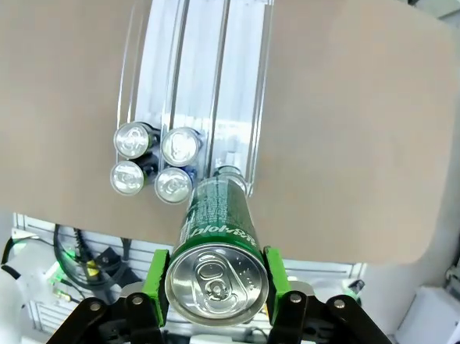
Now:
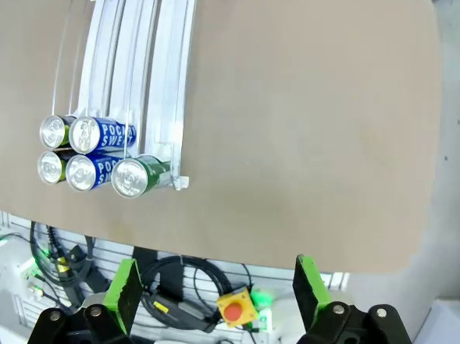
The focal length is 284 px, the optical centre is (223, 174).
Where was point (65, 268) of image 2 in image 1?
[95, 271]
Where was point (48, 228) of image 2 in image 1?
[76, 230]
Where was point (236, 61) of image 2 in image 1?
[301, 77]
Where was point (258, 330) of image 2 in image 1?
hidden
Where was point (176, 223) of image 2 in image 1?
hidden
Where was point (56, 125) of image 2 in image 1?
[136, 133]
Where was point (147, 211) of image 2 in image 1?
hidden
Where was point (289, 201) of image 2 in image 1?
[338, 204]
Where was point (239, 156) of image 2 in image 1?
[300, 165]
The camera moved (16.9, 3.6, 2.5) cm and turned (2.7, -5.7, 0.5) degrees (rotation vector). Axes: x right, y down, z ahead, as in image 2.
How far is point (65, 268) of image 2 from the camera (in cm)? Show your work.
Same point in image 1: (95, 271)
Lens distortion: too large to triangulate
Estimated depth ≈ 68.2 cm
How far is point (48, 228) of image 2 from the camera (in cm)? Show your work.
Same point in image 1: (76, 230)
Lens distortion: too large to triangulate
Estimated depth ≈ 68.6 cm
